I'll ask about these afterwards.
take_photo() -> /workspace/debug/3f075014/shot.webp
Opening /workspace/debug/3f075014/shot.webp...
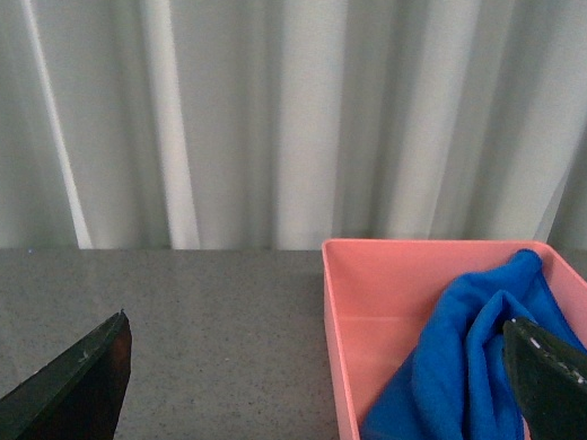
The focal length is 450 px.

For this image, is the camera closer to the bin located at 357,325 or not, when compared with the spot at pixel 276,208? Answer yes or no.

yes

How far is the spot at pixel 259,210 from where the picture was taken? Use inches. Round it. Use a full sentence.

The image puts the spot at pixel 259,210 at a depth of 26 inches.

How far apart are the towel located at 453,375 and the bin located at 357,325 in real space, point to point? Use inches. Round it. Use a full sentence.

As the crow flies, the towel located at 453,375 to the bin located at 357,325 is 6 inches.

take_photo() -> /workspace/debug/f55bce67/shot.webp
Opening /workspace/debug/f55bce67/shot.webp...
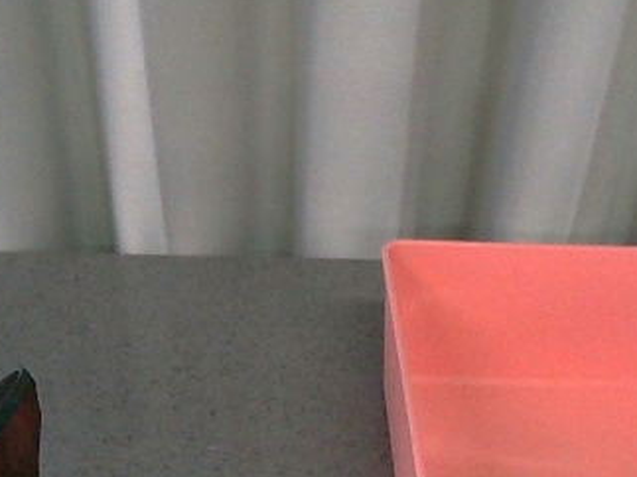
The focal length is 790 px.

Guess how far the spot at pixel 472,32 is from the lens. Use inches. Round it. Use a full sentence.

The image puts the spot at pixel 472,32 at a depth of 23 inches.

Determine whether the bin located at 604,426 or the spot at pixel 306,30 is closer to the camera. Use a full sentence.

Between the bin located at 604,426 and the spot at pixel 306,30, the one more in the foreground is the bin located at 604,426.

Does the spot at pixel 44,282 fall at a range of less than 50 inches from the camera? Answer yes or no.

yes

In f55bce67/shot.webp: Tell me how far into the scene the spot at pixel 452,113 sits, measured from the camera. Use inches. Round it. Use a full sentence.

The depth of the spot at pixel 452,113 is 25 inches.

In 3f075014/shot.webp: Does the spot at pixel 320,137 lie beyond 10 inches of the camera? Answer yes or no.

yes

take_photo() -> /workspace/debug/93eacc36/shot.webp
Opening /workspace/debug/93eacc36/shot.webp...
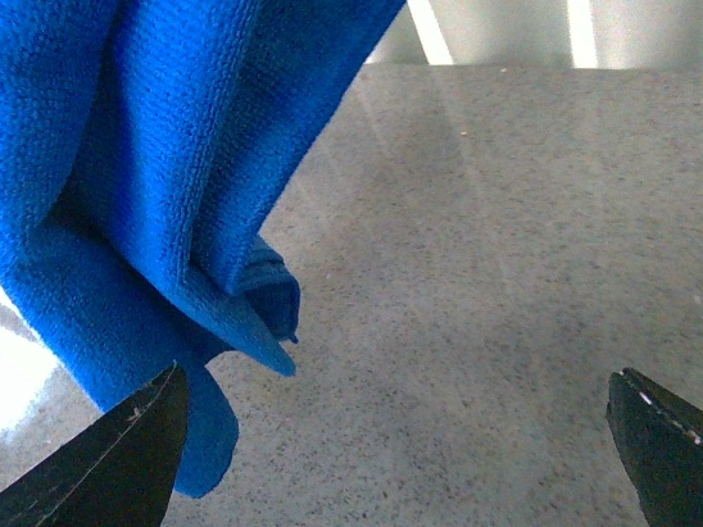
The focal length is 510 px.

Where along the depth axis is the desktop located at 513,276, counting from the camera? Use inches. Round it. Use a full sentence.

In this image, the depth of the desktop located at 513,276 is roughly 15 inches.

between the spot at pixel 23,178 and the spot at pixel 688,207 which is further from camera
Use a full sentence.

In this photo, of the spot at pixel 23,178 and the spot at pixel 688,207, the more distant one is the spot at pixel 688,207.

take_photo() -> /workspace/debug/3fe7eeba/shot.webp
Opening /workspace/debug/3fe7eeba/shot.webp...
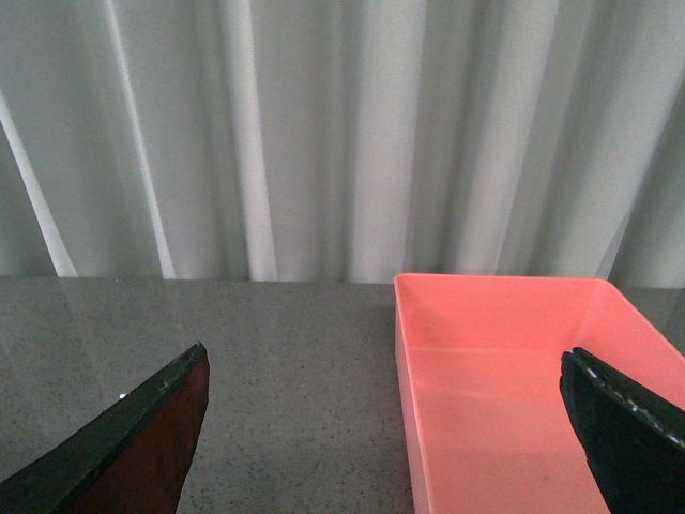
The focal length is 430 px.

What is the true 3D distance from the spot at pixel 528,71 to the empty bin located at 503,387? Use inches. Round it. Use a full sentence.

From the spot at pixel 528,71 to the empty bin located at 503,387 it is 14 inches.

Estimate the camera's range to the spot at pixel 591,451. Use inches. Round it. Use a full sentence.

Looking through the camera, the spot at pixel 591,451 is about 3 inches away.

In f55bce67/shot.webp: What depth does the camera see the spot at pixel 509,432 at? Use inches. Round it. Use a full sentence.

The camera is separated from the spot at pixel 509,432 by 20 inches.

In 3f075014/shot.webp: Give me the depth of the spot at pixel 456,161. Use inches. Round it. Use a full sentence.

Looking through the camera, the spot at pixel 456,161 is about 24 inches away.

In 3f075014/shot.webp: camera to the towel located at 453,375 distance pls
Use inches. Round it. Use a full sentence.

The distance between the lens and the towel located at 453,375 is 15 inches.

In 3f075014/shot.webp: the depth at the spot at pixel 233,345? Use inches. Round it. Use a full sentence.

The spot at pixel 233,345 has a depth from the camera of 19 inches.

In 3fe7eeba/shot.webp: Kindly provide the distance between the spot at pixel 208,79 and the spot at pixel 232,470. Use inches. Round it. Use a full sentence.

The distance from the spot at pixel 208,79 to the spot at pixel 232,470 is 18 inches.

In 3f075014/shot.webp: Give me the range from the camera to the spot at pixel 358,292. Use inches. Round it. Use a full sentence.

The image puts the spot at pixel 358,292 at a depth of 21 inches.

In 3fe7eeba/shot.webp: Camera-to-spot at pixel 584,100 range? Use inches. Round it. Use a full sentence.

The scene depth at the spot at pixel 584,100 is 22 inches.

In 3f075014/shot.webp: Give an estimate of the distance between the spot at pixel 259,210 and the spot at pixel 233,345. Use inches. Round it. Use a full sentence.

The Euclidean distance from the spot at pixel 259,210 to the spot at pixel 233,345 measures 9 inches.

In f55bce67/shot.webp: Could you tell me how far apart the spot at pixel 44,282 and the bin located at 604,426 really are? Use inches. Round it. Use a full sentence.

The actual distance between the spot at pixel 44,282 and the bin located at 604,426 is close to 17 inches.

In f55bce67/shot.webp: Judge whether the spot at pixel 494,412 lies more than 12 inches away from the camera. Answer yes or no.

yes

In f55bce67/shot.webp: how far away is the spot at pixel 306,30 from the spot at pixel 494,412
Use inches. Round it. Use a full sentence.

The spot at pixel 306,30 lies at a distance from the spot at pixel 494,412 of about 12 inches.

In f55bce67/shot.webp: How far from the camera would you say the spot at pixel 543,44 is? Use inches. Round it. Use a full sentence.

The depth of the spot at pixel 543,44 is 22 inches.

